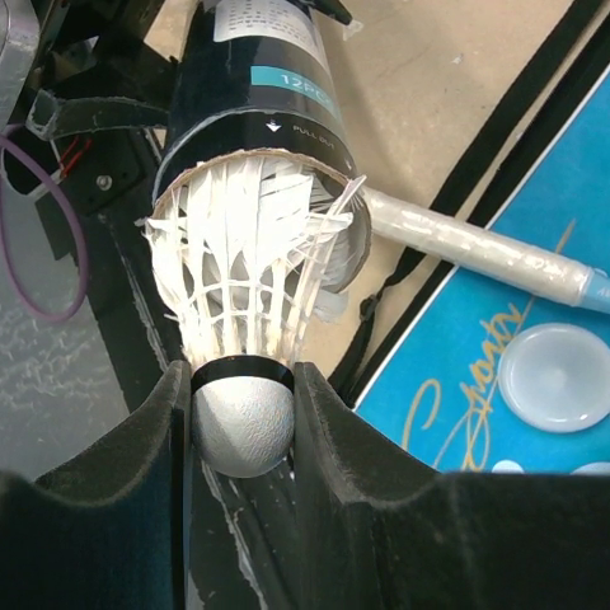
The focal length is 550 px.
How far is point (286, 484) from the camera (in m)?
0.405
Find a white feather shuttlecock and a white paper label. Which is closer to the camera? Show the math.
White feather shuttlecock: pixel (247, 228), depth ≈ 14.4 cm
White paper label: pixel (250, 24), depth ≈ 19.8 cm
Comparison: 14.4 < 19.8
Closer: white feather shuttlecock
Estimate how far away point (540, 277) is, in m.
0.319
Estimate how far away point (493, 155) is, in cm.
36.3
